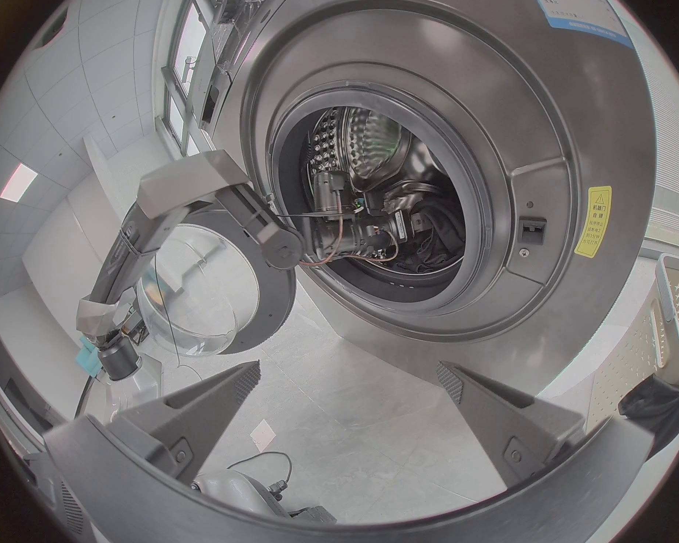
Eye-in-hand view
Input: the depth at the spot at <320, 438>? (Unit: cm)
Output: Somewhere near 43.2 centimetres.
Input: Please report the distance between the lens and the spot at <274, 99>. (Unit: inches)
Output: The camera is 6.6 inches from the spot at <274, 99>.
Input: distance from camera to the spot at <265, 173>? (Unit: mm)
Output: Approximately 288 millimetres.
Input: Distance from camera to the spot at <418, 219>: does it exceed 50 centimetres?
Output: No.
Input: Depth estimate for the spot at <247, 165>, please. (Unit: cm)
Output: About 29.7 centimetres from the camera.
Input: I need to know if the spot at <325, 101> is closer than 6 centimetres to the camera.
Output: No.
